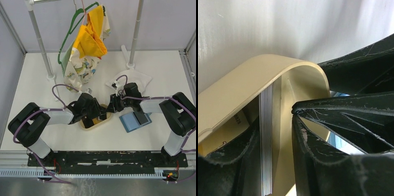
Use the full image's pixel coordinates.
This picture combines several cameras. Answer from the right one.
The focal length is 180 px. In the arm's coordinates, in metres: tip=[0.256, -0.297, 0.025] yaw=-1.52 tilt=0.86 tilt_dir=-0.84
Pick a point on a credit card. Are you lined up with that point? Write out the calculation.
Credit card: at (266, 141)
Where the gripper would land if it went straight down: (276, 117)
Error right in the image ~ -0.022 m
Error up in the image ~ -0.005 m
Image right, in the arm's axes = (cos(yaw), sin(yaw)) = (cos(-1.52), sin(-1.52)) = (0.051, -0.999)
Image up, in the arm's axes = (-sin(yaw), cos(yaw)) = (0.999, 0.051)
Move = error right * image right + error up * image up = -0.022 * (0.051, -0.999) + (-0.005) * (0.999, 0.051) = (-0.006, 0.022) m
New position = tip + move = (0.256, -0.297) + (-0.006, 0.022) = (0.250, -0.275) m
Length of the move = sqrt((-0.006)**2 + 0.022**2) = 0.023 m
Lined up (within 0.02 m)? 0.023 >= 0.02, so no
